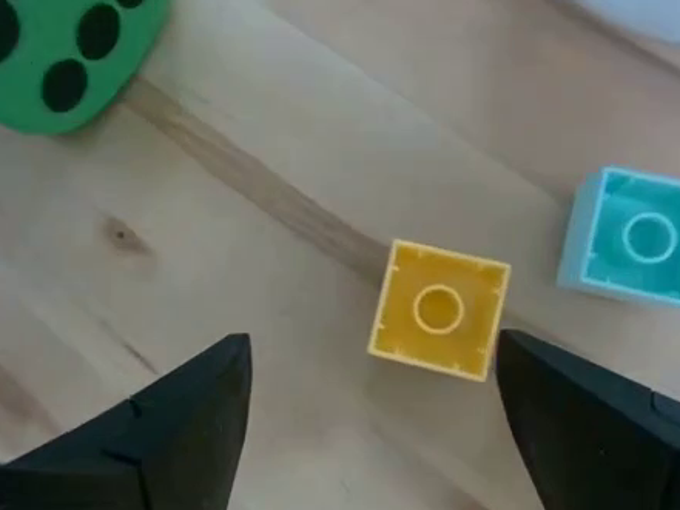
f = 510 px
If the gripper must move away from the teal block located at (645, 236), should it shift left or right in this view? left
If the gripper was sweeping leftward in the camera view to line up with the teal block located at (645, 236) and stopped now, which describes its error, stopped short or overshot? overshot
